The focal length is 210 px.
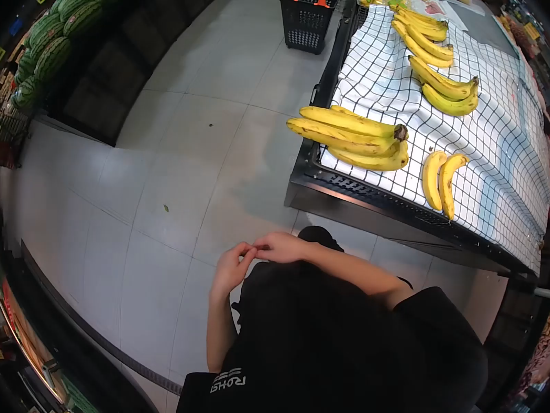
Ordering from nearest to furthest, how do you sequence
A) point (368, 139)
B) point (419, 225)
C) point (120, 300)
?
point (368, 139)
point (419, 225)
point (120, 300)

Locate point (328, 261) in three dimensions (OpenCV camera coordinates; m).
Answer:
(0.102, 0.104, 0.382)

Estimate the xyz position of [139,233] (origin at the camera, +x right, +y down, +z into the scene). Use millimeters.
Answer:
(-1054, 202, 1395)

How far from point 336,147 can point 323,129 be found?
48 millimetres

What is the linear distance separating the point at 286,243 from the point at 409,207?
39.2 centimetres

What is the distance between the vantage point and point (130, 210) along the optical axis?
4.595 ft

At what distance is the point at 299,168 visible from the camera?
57.3 cm

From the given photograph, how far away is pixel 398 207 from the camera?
0.53 meters

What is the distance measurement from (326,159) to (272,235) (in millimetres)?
211

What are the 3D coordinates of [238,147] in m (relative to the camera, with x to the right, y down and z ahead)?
(-0.249, -0.404, 1.398)

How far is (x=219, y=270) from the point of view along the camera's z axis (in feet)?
1.36

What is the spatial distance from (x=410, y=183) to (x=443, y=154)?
145 millimetres

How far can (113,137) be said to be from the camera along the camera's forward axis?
1423 mm

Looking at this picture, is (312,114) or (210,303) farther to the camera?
(312,114)

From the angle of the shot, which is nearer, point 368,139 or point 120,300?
point 368,139

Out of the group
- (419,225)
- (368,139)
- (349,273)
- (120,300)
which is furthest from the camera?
(120,300)

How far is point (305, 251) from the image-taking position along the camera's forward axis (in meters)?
0.41

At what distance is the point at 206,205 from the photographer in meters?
1.40

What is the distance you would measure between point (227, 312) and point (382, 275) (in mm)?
318

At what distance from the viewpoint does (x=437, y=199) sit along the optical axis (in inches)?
17.03

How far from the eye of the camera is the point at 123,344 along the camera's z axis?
1258mm

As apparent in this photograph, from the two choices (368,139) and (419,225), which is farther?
(419,225)

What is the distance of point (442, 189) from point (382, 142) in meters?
0.25
